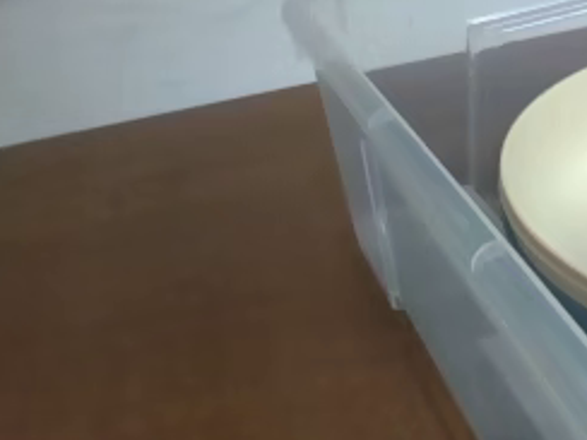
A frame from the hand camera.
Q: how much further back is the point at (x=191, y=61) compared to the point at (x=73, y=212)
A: Roughly 95 millimetres
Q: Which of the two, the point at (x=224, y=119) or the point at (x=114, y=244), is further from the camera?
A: The point at (x=224, y=119)
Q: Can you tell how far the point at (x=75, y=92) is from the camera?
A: Roughly 609 millimetres
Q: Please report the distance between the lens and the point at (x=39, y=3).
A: Roughly 570 millimetres
